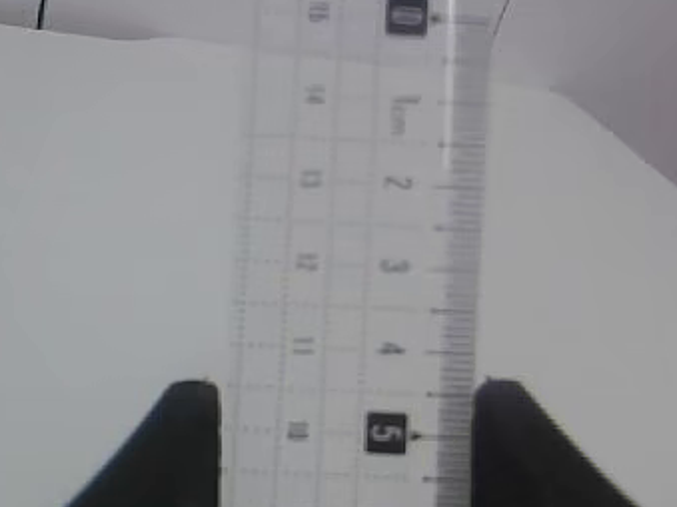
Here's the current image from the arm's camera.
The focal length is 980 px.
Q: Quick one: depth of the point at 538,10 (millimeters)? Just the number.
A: 892
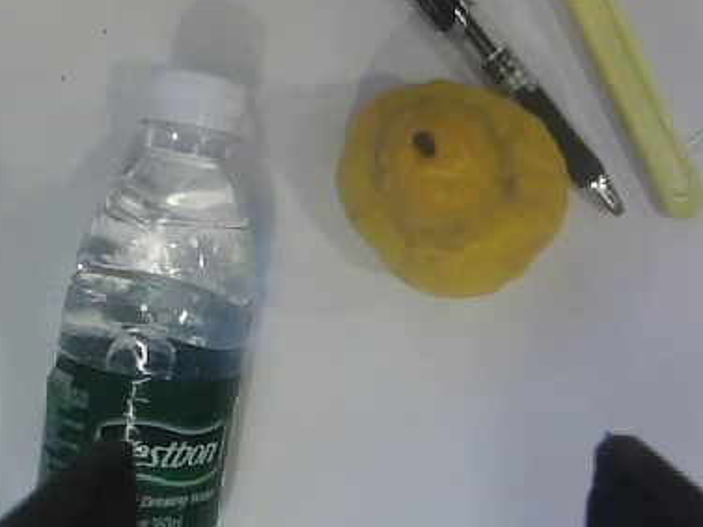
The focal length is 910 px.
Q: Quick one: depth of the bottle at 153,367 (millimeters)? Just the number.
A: 278
